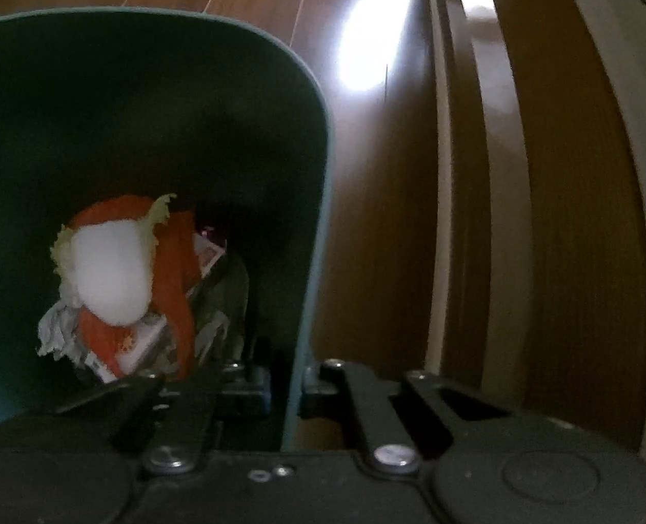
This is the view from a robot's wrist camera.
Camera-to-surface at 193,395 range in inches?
Approx. 3.1 in
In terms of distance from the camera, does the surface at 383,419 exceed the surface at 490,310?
No
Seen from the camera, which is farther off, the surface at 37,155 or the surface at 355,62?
The surface at 355,62
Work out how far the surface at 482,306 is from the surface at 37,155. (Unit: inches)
Approx. 16.0 in
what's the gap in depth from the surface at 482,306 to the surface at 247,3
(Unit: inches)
Approx. 3.1 in
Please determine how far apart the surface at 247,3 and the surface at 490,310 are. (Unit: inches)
Approx. 20.5 in
